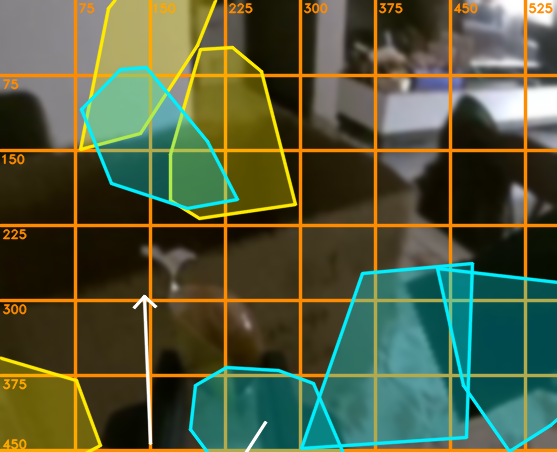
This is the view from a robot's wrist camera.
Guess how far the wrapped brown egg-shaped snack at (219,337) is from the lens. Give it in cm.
Approx. 11.1 centimeters.
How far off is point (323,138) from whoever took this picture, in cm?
Approx. 33.7 centimeters.
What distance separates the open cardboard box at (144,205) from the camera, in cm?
Approx. 34.2 centimeters.
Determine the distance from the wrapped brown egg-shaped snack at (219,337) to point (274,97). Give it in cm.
Approx. 328.7 centimeters.
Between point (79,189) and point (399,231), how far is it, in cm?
Approx. 19.8 centimeters.
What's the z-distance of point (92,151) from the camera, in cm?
Approx. 30.4 centimeters.
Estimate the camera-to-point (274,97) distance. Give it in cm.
Approx. 328.2 centimeters.
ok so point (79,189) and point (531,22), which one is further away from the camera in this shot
Point (531,22).
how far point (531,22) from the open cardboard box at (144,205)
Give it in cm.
Approx. 352.3 centimeters.
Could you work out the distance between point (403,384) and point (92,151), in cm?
Approx. 26.5 centimeters.
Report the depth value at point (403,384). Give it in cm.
Approx. 34.6 centimeters.
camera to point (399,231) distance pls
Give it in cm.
Approx. 27.9 centimeters.
